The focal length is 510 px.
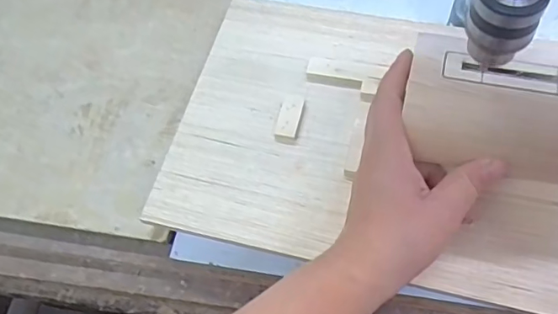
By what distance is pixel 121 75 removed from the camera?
1.478ft

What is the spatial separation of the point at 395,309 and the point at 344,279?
112 millimetres

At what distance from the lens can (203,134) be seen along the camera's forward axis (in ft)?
1.261

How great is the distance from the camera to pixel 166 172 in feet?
1.221

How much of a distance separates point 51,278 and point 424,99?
11.94 inches

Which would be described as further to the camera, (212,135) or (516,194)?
(212,135)

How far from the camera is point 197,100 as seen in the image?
39.9cm

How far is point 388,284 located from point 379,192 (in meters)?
0.050

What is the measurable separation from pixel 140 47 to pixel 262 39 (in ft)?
0.387

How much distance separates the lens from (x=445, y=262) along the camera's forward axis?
1.046ft

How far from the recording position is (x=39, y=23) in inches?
18.92

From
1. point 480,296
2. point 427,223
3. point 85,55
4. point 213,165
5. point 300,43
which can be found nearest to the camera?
point 427,223

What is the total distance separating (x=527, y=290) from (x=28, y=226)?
0.359 m

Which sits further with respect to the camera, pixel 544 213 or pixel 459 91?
pixel 544 213

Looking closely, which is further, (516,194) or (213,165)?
(213,165)

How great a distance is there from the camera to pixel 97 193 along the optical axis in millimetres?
400

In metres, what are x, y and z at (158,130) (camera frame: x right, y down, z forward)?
(-0.097, -0.021, 0.420)

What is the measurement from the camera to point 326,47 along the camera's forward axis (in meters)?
0.410

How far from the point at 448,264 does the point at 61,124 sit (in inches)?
12.60

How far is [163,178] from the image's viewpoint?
371mm

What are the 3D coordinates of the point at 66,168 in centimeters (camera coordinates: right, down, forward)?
(-16.6, 0.9, 41.0)

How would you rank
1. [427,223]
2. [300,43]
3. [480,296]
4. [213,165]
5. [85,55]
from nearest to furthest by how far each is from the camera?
[427,223] < [480,296] < [213,165] < [300,43] < [85,55]

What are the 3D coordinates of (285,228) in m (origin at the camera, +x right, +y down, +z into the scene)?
(0.005, 0.048, 0.344)
